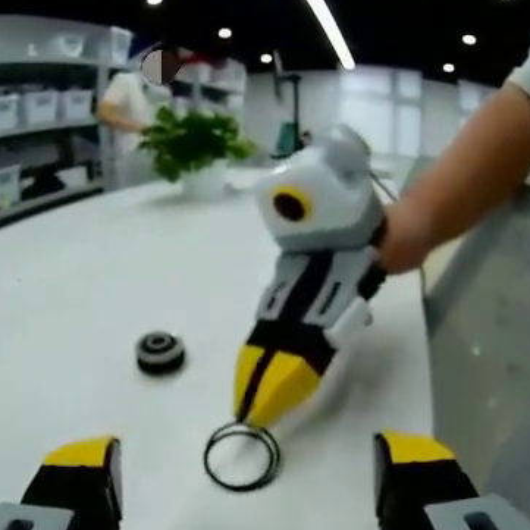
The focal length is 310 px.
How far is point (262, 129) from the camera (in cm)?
491.7
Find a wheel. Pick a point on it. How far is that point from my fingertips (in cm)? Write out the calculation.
Where the fingertips would meet: pixel (252, 440), depth ≈ 11.6 cm
Wheel: pixel (162, 353), depth ≈ 24.4 cm
Ahead = object depth − fingertip depth = 24.4 − 11.6 = 12.8 cm
Right of the fingertips ≈ -6.9 cm
Down from the fingertips ≈ -1.1 cm
Distance = √(ahead² + right² + down²) = √(12.8² + (-6.9)² + (-1.1)²) = 14.6 cm
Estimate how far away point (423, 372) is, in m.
0.235
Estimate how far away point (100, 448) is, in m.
0.091
